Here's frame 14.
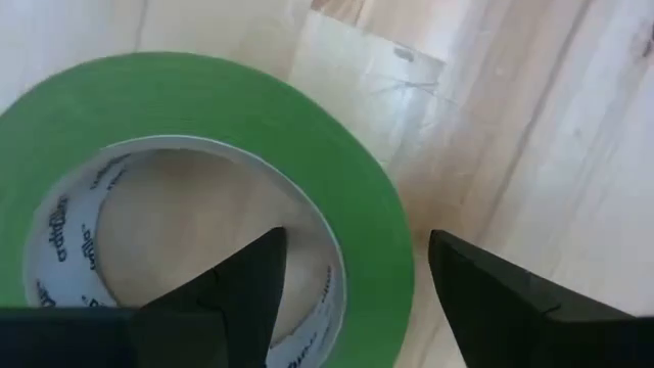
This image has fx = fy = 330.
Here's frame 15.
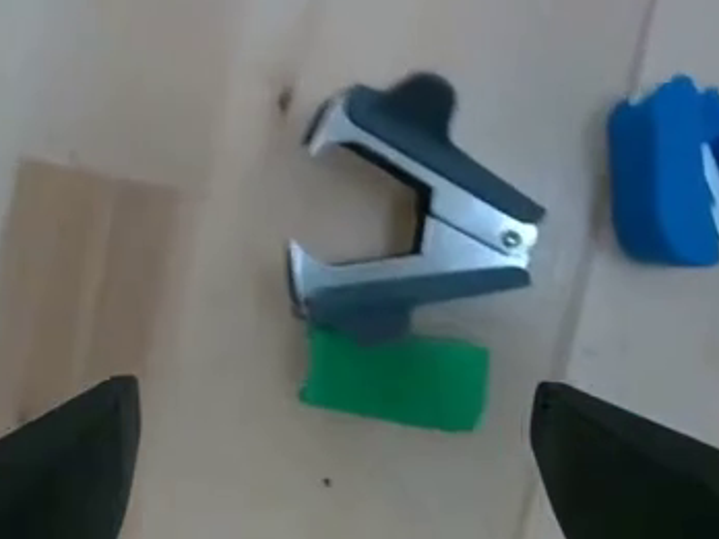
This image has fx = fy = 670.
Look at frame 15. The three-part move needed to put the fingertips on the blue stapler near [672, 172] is 0.070 m right, 0.031 m up and 0.041 m forward.
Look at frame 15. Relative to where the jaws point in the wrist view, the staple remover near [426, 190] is 0.027 m up.
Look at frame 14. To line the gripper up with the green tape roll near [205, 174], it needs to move 0.049 m left.
